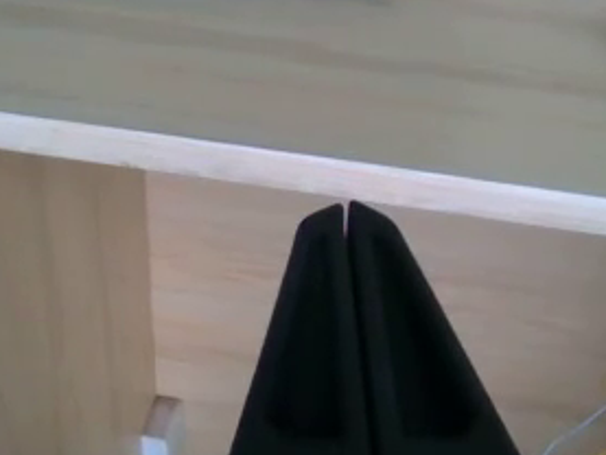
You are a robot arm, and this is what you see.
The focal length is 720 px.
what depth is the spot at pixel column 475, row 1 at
491 mm
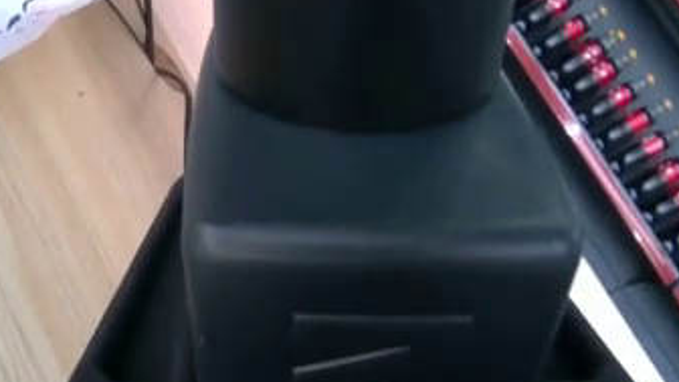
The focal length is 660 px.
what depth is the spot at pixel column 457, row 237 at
61 mm
